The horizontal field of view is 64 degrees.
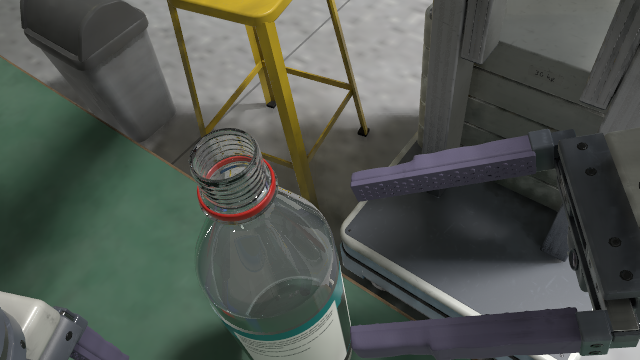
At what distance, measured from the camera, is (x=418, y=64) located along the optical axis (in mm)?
1805

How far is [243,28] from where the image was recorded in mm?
2044

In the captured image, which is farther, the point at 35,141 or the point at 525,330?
the point at 35,141

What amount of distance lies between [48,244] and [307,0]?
182.2 cm

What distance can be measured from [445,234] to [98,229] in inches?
32.62

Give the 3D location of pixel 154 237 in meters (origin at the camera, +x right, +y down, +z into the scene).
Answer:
(-0.155, 0.054, 0.477)

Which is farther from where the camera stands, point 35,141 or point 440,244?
point 440,244

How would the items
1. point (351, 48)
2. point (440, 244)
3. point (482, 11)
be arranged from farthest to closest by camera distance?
point (351, 48) → point (440, 244) → point (482, 11)

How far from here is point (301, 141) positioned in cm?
125.9

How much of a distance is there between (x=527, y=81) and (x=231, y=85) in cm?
116.3

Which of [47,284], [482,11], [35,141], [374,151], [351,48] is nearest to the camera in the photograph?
[47,284]

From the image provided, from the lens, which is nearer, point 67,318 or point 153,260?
point 67,318

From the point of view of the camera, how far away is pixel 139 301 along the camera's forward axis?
1.442ft

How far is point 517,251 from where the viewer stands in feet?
3.622

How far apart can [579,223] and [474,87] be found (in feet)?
2.776

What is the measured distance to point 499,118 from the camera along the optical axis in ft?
3.461

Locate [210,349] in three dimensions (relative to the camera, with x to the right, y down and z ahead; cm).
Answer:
(-8.8, 13.6, 40.7)

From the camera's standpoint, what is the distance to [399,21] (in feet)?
6.423

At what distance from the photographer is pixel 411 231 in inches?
45.77

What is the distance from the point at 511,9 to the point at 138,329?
87.6 centimetres

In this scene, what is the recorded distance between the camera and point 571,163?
0.241 meters

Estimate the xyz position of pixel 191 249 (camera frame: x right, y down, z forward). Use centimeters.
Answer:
(-11.8, 6.4, 46.4)

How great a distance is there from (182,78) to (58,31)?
1.754 ft
